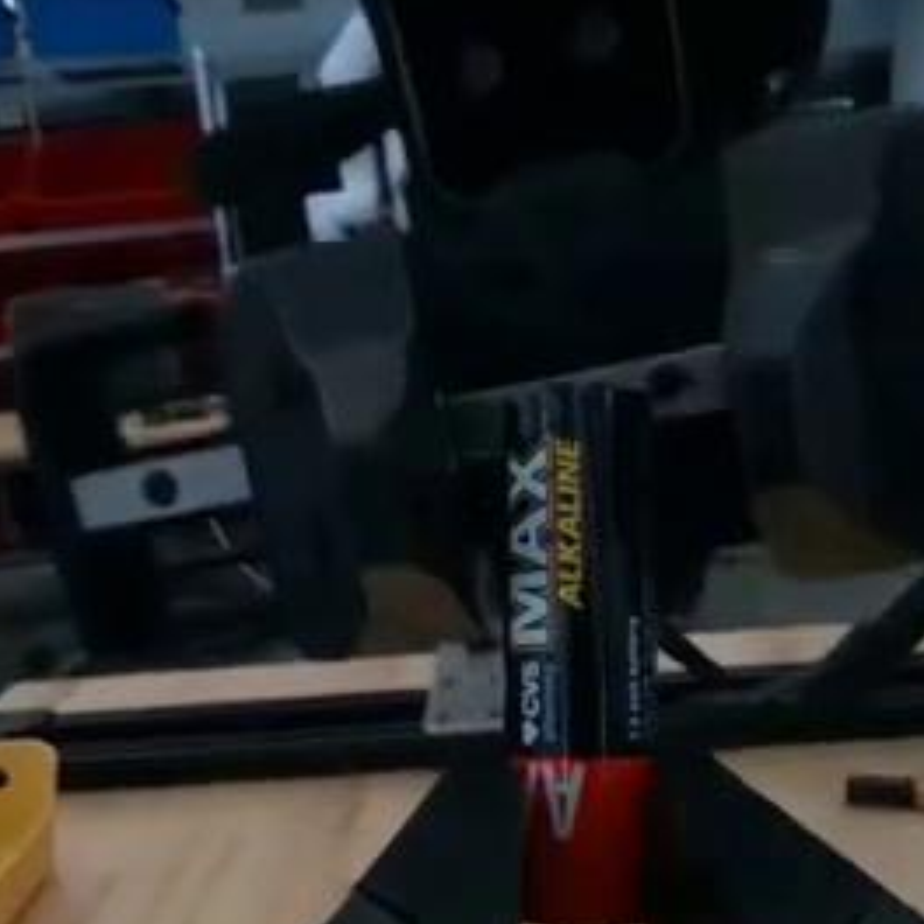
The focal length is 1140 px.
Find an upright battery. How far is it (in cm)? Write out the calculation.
Position in the image: (575, 666)
Edge pixels: (504, 657), (655, 655)
Size in the image = sqrt((655 - 504)^2 + (657 - 655)^2) = 151 px
Actual size: about 1.4 cm
Distance from the camera = focal length * actual size / size in the image = 1140 * 1.4 / 151 = 10.6 cm
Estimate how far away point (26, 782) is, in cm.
56.2
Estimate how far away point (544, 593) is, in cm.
10.3
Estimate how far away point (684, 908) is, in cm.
8.6
